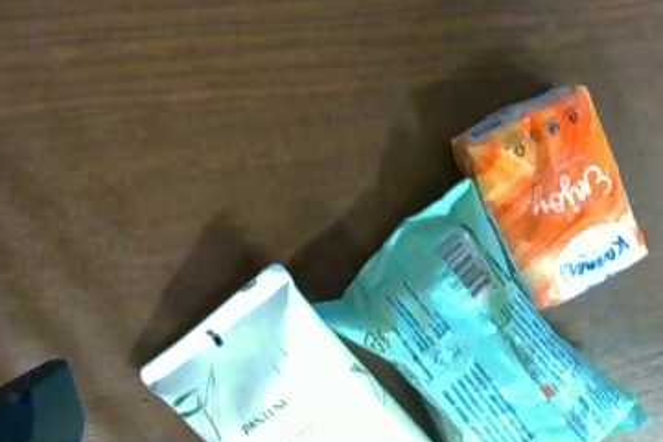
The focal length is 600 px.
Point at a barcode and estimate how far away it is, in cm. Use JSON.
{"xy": [459, 251], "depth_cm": 22.0}
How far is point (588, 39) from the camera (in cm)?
24.3
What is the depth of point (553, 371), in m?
0.22
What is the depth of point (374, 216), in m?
0.24
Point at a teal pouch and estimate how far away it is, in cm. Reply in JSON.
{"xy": [433, 308], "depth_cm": 21.5}
